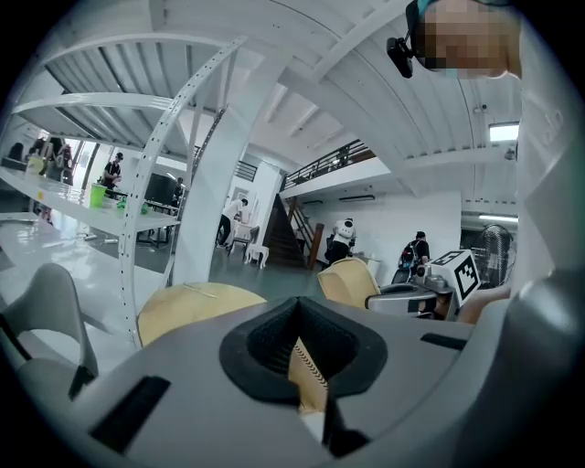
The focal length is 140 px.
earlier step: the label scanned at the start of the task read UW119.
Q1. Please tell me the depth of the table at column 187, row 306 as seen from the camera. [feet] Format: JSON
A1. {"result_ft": 1.5}

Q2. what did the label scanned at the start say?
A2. it said UW119

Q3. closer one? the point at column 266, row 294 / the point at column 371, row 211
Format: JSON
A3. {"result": "point at column 266, row 294"}

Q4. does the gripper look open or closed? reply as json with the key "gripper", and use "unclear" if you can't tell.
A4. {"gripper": "unclear"}

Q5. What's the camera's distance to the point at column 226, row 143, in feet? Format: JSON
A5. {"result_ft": 2.4}

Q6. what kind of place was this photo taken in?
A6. it's a big, bright indoor space with white walls, metal shelving and a staircase going up to an upper level.

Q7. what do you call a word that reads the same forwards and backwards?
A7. it's called a palindrome, like "level" or "noon".

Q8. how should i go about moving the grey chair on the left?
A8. clear some space around it first, then hold it firmly by the backrest or seat so it doesn't bump the shelving.

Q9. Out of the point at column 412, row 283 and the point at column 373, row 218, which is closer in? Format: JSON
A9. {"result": "point at column 412, row 283"}

